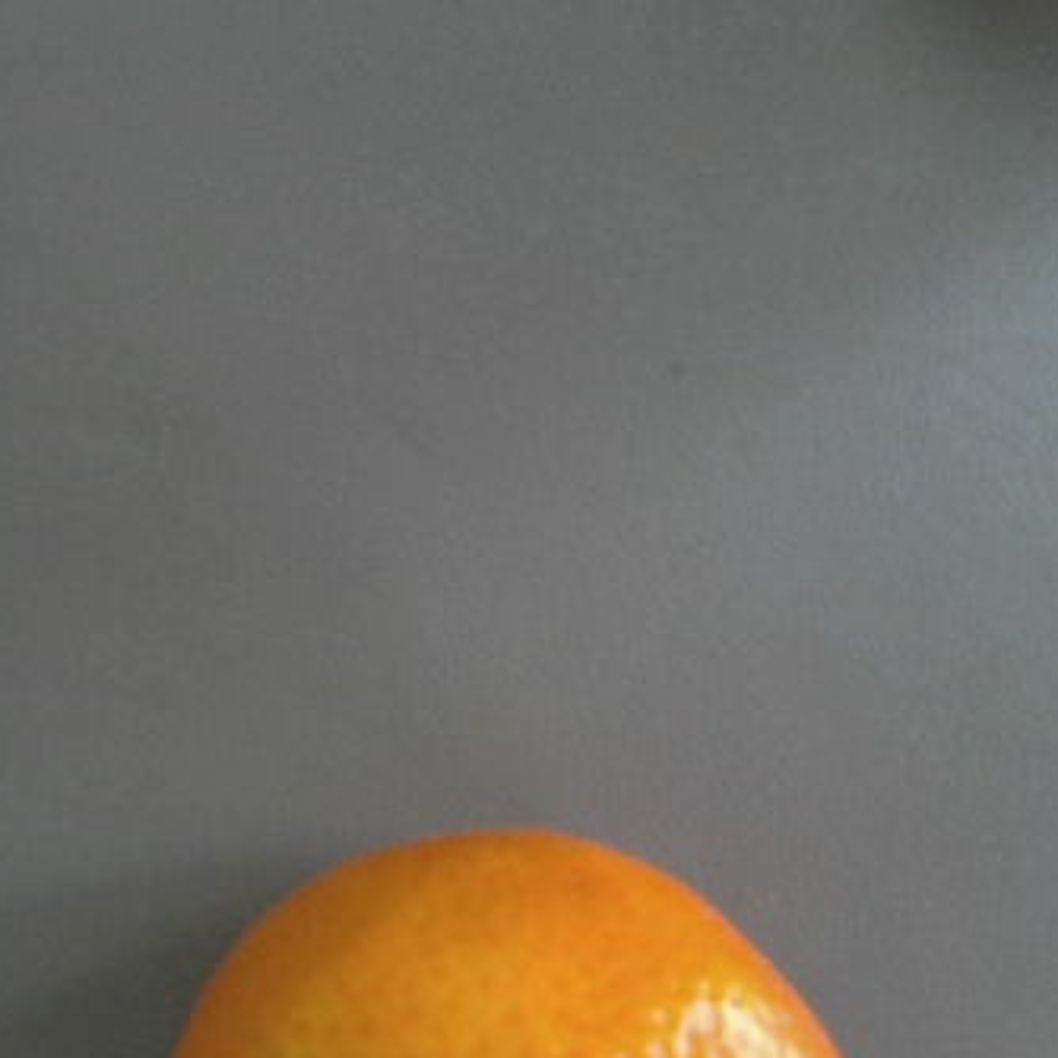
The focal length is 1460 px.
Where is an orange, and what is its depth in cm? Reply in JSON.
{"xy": [508, 1031], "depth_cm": 12.5}
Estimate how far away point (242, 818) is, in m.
0.178
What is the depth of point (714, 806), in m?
0.178
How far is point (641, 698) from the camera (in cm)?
18.0
